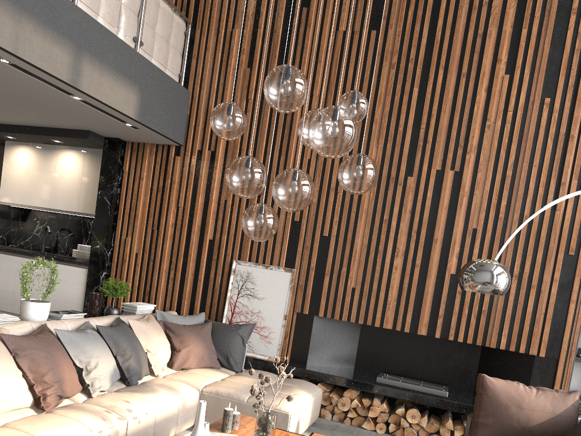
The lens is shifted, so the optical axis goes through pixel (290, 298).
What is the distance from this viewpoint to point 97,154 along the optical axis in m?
6.10

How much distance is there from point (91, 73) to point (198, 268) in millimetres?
2227

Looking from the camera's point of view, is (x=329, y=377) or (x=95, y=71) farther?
(x=329, y=377)

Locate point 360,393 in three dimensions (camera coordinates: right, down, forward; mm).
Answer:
(721, 983, 5151)

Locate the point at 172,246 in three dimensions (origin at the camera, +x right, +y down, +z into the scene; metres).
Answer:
(-1.37, -0.60, 5.73)

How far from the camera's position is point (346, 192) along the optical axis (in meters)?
5.09

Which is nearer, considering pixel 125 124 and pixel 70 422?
pixel 70 422

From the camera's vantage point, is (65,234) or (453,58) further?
(65,234)

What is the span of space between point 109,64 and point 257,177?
8.25 feet

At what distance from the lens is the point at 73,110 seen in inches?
190

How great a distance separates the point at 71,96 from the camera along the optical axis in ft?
14.2

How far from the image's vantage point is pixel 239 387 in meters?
4.22

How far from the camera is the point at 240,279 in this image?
542cm

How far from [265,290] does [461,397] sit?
7.40ft

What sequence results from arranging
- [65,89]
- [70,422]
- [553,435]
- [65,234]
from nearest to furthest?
[70,422] < [553,435] < [65,89] < [65,234]

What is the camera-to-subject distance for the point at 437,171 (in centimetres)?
483

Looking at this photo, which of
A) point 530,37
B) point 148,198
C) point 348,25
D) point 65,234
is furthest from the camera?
point 65,234

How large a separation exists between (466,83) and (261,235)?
3.00 metres

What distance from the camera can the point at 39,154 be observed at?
6377 mm

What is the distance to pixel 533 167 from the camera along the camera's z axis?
455 cm

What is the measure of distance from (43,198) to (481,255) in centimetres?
532

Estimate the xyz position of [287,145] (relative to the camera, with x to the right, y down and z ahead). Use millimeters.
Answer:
(-33, -1637, 5287)

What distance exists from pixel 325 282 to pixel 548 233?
7.00 ft
